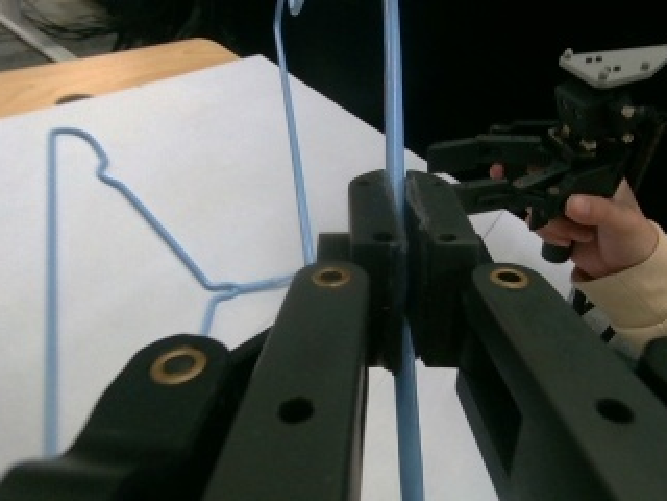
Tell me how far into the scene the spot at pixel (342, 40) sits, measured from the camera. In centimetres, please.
122.7 cm

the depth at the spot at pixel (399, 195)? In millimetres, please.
113 mm

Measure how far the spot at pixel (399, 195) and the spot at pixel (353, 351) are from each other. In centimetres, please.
5.9 cm

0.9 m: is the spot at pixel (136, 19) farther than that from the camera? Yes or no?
yes

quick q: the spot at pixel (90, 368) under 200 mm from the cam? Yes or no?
no

